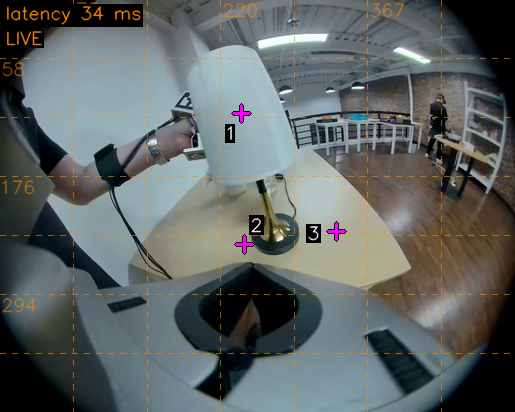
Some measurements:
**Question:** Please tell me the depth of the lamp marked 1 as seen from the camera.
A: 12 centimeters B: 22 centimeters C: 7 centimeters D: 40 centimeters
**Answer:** A

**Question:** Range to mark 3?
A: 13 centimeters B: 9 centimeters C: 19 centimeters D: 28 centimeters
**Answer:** D

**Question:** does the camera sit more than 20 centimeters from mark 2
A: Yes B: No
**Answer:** A

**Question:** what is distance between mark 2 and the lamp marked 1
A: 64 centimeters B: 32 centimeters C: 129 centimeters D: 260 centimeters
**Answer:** B

